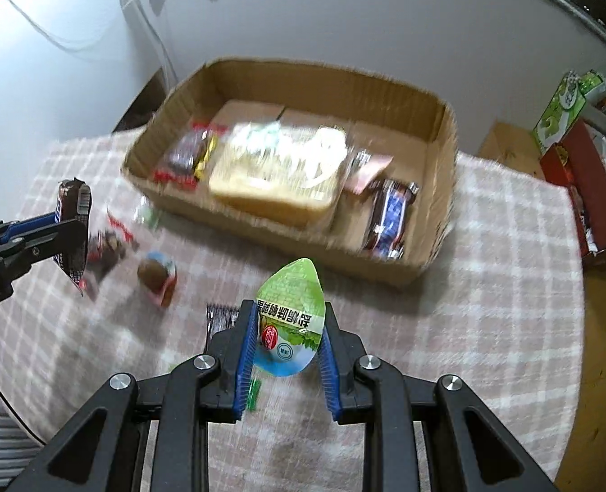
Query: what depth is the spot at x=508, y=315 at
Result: 18.8 cm from the camera.
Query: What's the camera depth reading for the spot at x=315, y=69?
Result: 23.0 cm from the camera.
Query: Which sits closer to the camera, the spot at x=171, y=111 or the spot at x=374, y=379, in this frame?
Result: That would be the spot at x=374, y=379.
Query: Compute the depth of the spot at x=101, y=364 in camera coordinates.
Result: The camera is 19.2 cm from the spot at x=101, y=364.
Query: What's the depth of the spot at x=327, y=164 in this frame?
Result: Around 20.4 cm.
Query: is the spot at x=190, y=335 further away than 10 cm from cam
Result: yep
